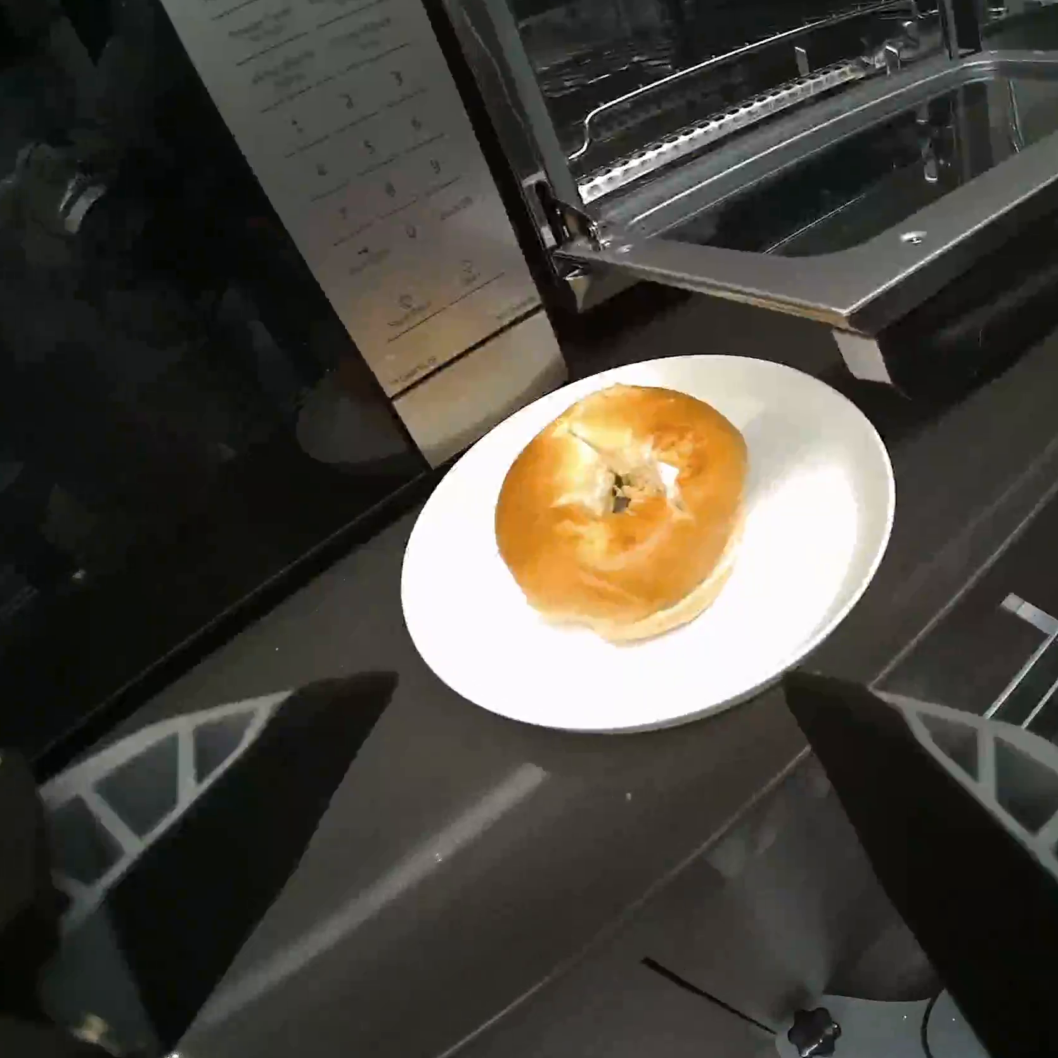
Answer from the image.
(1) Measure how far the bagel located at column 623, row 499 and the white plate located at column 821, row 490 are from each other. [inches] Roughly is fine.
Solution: roughly 3in
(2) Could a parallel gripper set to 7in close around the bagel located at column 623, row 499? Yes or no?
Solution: yes
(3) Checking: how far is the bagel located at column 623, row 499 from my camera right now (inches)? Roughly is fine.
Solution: roughly 8in
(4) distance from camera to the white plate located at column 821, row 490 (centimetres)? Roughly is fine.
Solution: roughly 22cm
